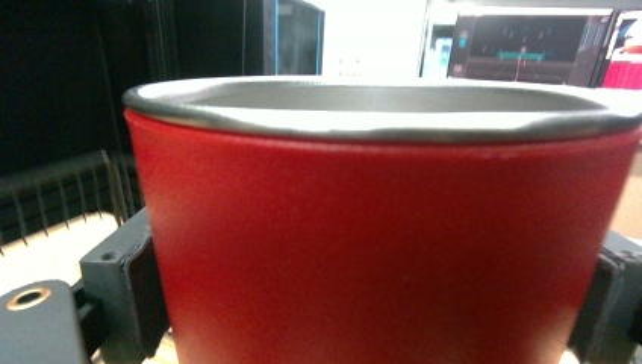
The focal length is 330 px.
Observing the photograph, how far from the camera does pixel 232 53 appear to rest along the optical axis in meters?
1.176

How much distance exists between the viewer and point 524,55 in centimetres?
150.1

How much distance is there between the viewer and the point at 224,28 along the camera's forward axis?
1161mm

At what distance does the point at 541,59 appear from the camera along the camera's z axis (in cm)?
148.1

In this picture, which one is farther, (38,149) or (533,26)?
(533,26)

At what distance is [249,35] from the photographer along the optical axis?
1.164m

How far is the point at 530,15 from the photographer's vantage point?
145.9 centimetres

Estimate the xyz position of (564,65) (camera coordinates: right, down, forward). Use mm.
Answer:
(1087, -516, 1456)

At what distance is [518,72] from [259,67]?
1190 mm

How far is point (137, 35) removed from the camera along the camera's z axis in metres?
1.197

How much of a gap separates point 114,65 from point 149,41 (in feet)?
0.554

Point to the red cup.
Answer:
[377,234]

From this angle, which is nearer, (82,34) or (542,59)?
(82,34)

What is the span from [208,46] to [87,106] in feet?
1.494

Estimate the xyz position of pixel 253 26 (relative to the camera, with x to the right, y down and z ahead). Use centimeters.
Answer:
(-23.9, -55.6, 117.6)

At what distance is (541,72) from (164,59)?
1.620 meters

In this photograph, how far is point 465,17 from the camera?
5.118ft

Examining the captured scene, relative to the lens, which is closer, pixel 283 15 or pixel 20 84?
pixel 20 84
